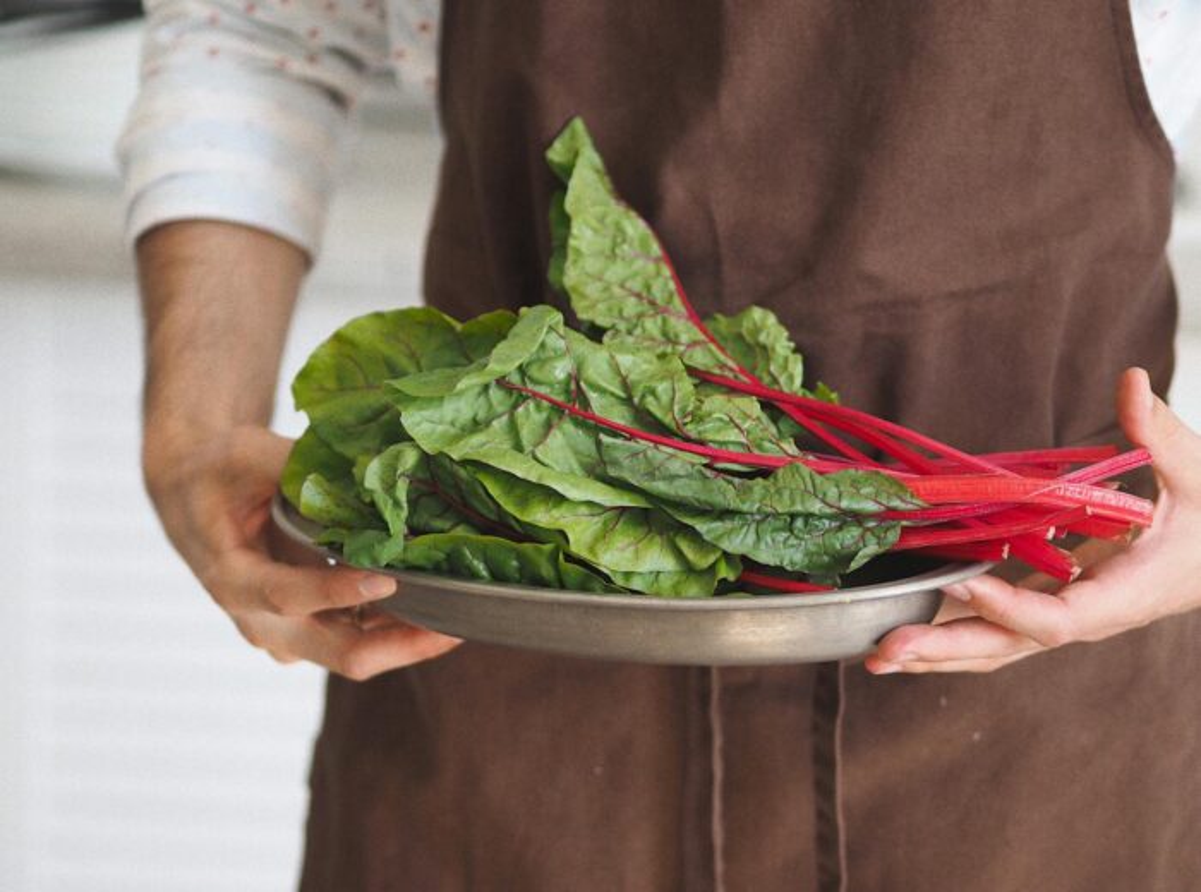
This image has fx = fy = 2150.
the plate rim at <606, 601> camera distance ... 33.3 inches
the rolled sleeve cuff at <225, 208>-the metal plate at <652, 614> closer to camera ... the metal plate
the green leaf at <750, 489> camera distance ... 35.8 inches
